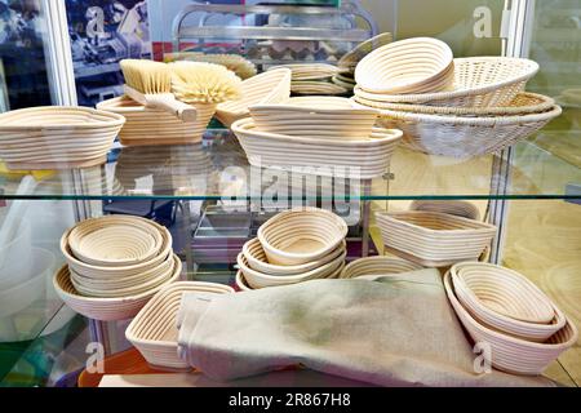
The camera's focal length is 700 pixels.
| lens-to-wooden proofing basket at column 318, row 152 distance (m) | 1.16 |
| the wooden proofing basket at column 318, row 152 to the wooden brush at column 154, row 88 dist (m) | 0.35 |
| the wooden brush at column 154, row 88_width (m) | 0.08 |
